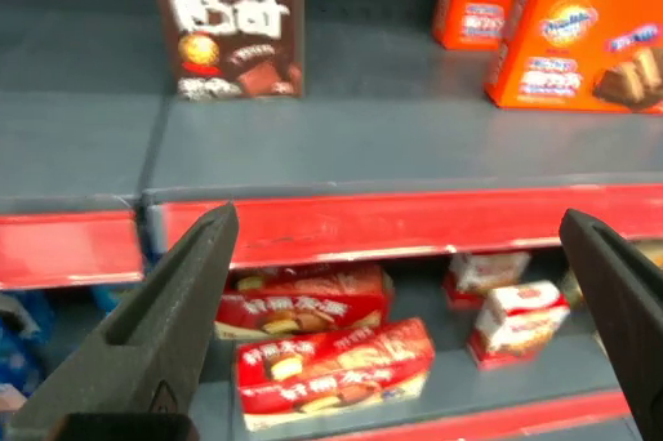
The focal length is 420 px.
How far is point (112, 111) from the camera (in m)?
0.291
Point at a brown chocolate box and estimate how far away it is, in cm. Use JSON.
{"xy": [235, 39], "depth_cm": 28.7}
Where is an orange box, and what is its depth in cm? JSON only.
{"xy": [599, 56], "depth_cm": 32.5}
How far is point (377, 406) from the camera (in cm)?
55.5
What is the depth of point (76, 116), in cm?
28.1
